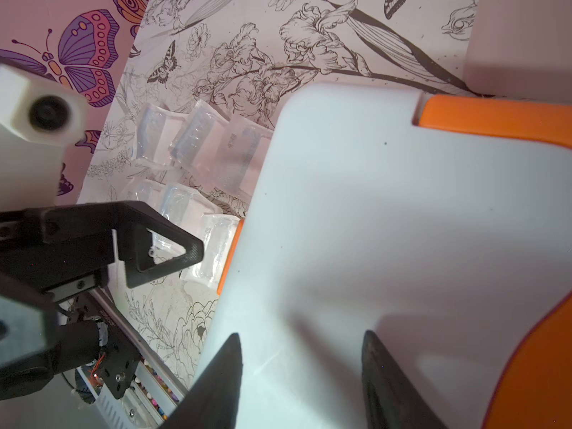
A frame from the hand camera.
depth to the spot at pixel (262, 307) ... 12.2 centimetres
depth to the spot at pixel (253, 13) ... 37.3 centimetres
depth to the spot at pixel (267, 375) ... 11.6 centimetres
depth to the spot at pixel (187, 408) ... 6.5 centimetres
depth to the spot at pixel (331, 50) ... 29.9 centimetres
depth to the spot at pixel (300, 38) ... 32.3 centimetres
